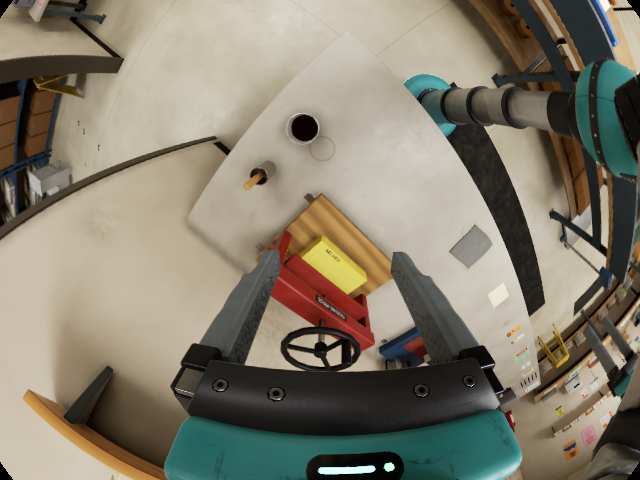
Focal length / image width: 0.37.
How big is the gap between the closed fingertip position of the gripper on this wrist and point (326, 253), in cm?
56.4

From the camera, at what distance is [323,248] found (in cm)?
72.2

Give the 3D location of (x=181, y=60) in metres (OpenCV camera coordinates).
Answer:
(-0.992, -1.286, 1.123)

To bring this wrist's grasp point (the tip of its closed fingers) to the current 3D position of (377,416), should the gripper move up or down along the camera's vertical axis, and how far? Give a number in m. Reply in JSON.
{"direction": "down", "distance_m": 0.025}

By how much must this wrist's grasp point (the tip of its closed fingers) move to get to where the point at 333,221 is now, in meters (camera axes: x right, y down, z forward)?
(0.030, -0.073, 0.558)

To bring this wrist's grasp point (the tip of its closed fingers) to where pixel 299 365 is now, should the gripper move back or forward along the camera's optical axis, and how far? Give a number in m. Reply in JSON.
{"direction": "forward", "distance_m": 0.383}

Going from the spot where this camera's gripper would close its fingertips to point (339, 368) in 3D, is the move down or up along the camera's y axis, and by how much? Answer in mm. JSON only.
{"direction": "down", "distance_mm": 318}

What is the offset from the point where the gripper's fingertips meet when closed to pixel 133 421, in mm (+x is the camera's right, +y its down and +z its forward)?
(-410, 372, 110)

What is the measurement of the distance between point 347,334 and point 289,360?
0.581 ft

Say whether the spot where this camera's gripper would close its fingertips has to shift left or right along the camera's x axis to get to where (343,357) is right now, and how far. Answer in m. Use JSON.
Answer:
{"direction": "right", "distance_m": 0.037}

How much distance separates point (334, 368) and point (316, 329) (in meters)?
0.175

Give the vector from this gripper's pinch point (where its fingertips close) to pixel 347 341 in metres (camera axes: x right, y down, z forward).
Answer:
(0.048, 0.204, 0.305)

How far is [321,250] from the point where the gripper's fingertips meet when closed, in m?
0.559

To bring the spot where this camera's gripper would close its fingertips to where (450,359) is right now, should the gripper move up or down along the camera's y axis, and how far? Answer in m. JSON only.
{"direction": "down", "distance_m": 0.029}

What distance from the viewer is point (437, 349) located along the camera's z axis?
83 mm

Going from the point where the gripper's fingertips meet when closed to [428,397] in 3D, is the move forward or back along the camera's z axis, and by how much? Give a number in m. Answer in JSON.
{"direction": "back", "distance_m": 0.122}

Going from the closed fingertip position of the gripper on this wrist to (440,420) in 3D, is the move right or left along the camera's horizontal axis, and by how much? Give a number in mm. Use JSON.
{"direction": "right", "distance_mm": 17}

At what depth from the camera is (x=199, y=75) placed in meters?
1.196

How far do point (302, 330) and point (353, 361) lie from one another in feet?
0.552

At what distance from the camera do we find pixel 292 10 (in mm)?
978
